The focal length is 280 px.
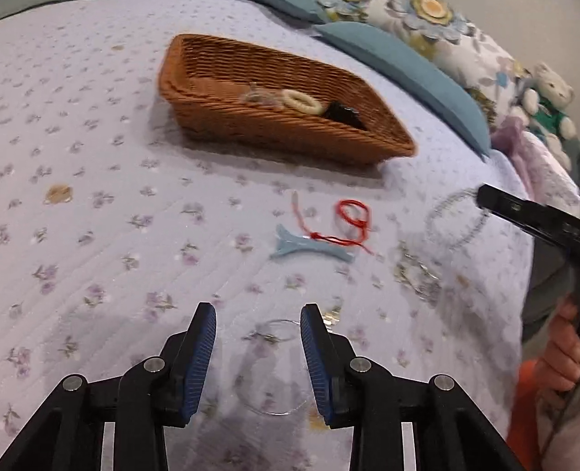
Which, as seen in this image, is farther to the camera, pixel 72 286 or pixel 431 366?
pixel 431 366

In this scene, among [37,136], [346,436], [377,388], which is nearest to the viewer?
[377,388]

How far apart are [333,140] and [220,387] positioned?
236 mm

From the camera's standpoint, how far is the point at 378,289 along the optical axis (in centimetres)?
22.4

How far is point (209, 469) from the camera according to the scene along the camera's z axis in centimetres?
10.0

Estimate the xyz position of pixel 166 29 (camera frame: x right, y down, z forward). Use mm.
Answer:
(-231, -413, 410)

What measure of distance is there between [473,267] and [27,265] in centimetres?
44.4

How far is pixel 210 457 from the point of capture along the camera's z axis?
105mm

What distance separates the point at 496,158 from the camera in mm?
687

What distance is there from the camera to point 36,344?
9.5cm

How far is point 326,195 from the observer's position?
0.276 m

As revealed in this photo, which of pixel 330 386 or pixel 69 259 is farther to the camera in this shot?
pixel 69 259

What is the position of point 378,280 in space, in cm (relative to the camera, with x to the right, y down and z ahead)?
(7.6, 3.8, 23.2)

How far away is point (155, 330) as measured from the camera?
0.134 m

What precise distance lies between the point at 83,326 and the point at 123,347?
2.6 cm

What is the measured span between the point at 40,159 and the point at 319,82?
1.210ft

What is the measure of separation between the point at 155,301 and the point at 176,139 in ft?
0.517

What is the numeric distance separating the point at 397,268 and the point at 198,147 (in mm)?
215

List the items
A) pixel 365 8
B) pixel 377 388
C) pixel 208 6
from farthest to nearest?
pixel 365 8, pixel 208 6, pixel 377 388

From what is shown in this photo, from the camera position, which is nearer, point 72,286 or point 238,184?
point 72,286

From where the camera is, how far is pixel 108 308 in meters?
0.128

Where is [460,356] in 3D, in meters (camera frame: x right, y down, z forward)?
(0.162, 0.110, 0.211)

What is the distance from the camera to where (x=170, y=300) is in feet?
0.487
